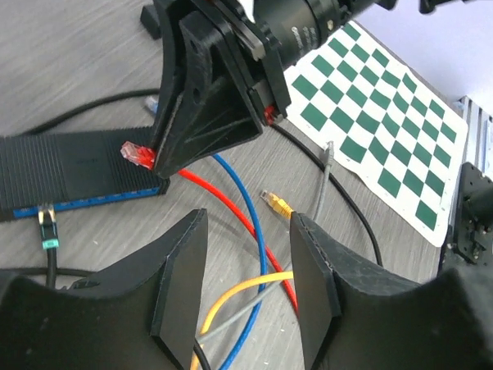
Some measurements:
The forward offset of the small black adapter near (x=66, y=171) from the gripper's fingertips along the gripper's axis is 0.114 m.
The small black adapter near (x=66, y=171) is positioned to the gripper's left.
